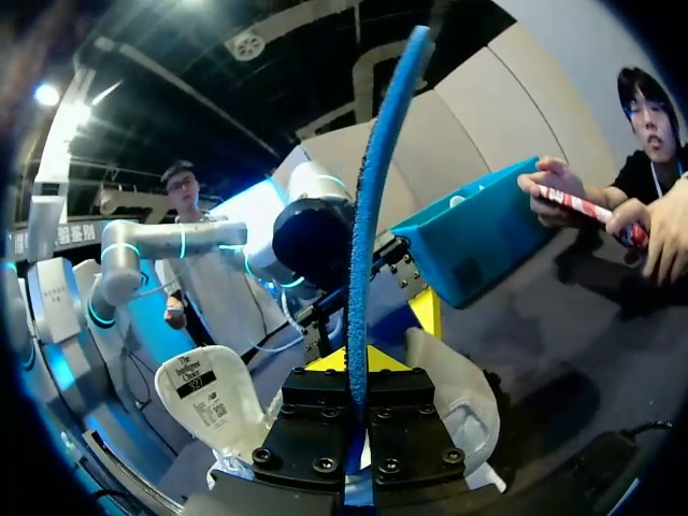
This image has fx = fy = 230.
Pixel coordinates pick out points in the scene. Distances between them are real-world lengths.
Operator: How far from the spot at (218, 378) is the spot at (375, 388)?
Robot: around 5.1 in
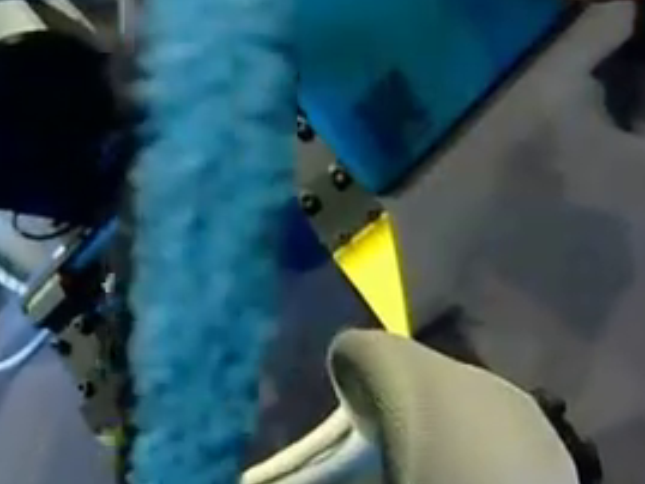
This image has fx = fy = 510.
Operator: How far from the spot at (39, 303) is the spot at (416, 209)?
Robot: around 8.5 in
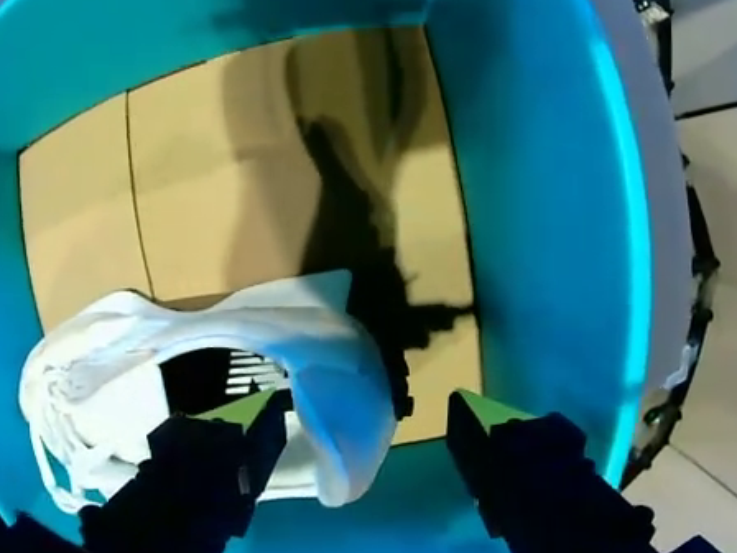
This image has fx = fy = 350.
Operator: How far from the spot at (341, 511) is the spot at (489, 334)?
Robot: around 5.2 in
